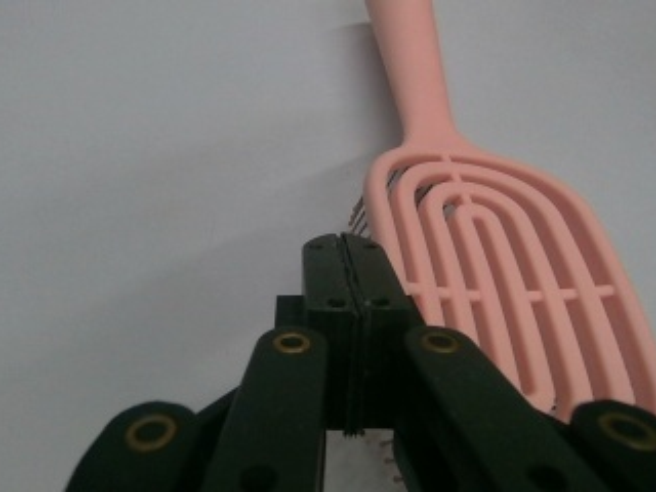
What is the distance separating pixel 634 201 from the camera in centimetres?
19.3

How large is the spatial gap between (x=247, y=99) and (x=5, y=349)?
13.0 centimetres

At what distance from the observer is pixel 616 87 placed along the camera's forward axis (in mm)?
228

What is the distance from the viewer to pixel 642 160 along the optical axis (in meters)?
0.206

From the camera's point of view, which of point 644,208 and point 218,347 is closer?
point 218,347

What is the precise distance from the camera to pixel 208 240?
0.154 metres

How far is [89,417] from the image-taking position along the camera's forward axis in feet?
0.400

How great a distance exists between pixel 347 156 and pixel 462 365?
0.417 feet

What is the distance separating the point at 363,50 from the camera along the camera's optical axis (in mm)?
215

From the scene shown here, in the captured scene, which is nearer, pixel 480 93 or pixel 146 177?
pixel 146 177

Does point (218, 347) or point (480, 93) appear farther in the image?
point (480, 93)

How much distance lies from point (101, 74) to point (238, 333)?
0.427ft

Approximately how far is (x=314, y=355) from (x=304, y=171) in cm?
11.7

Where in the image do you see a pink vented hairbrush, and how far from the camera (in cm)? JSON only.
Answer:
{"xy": [490, 255], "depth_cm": 12.1}

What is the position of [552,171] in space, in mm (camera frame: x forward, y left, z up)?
(195, -94, 32)

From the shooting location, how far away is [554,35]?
0.793 ft

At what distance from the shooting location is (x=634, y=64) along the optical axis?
0.239 meters

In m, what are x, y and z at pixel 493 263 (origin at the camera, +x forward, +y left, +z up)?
(0.119, -0.043, -0.005)
